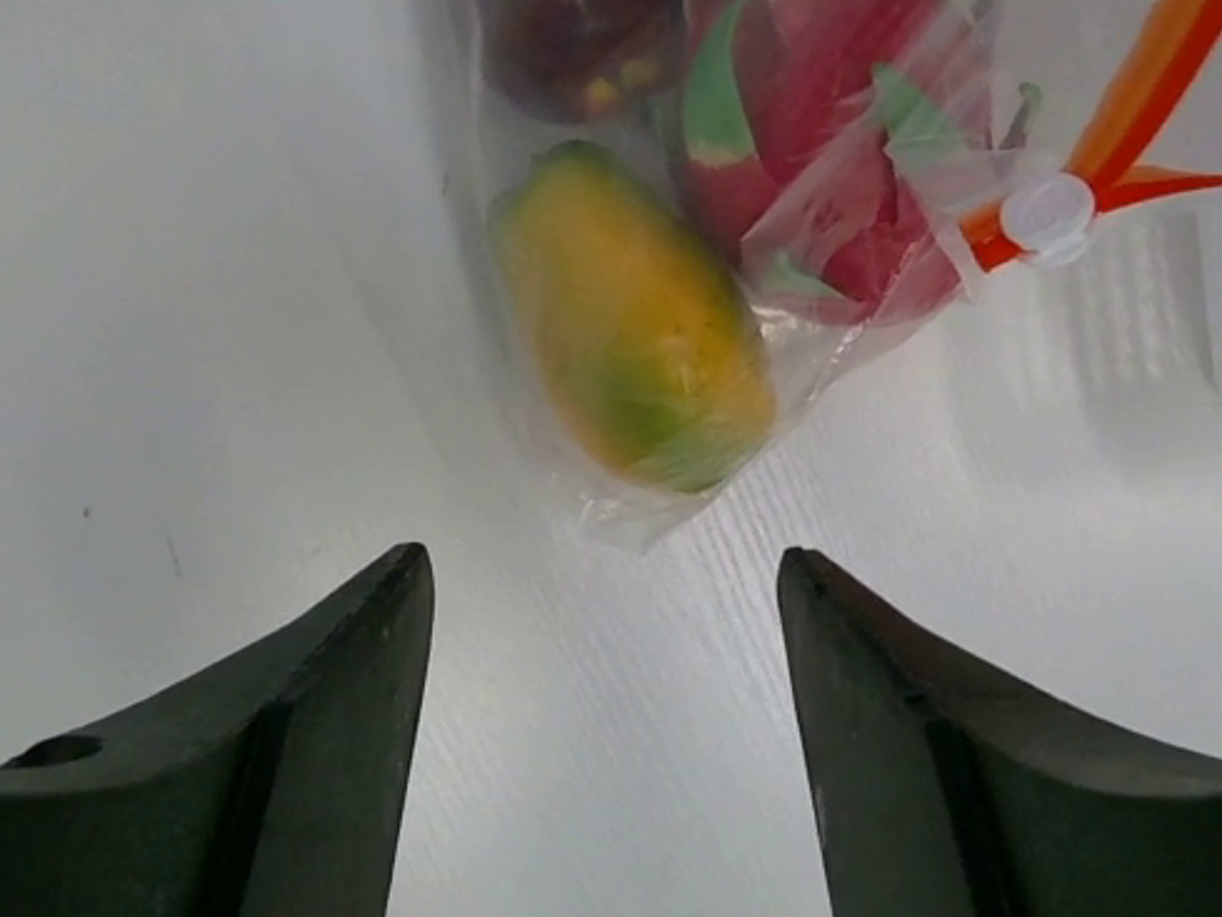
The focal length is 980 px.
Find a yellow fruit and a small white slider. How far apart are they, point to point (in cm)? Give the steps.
Yellow fruit: pixel (638, 343), depth ≈ 26.4 cm
Small white slider: pixel (1045, 216), depth ≈ 17.7 cm
Gap across the image ≈ 7.5 cm
Depth gap = 26.4 - 17.7 = 8.7 cm
Straight-line distance = √(gap across the image² + depth gap²) = √(7.5² + 8.7²) = 11.5 cm
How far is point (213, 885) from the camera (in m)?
0.069
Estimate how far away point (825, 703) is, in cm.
12.3
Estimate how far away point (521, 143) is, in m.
0.328
